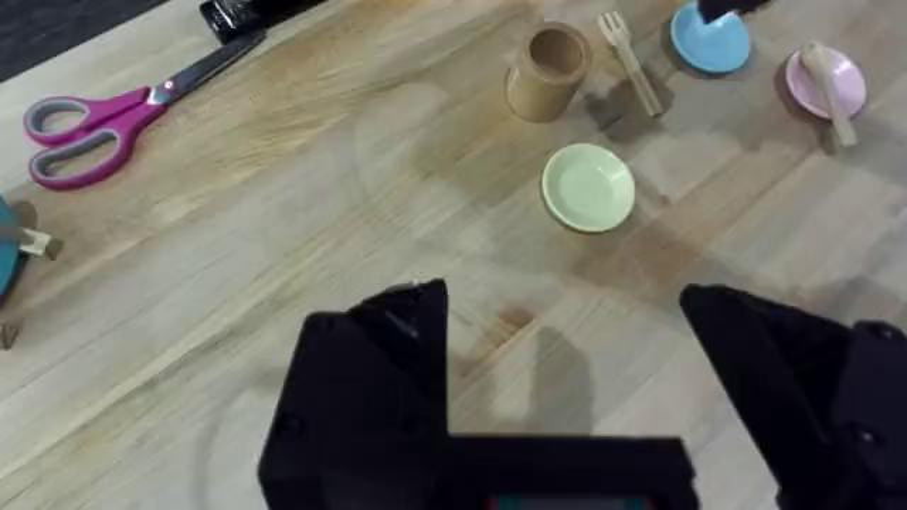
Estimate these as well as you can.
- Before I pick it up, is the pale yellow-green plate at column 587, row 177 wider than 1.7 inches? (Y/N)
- Y.
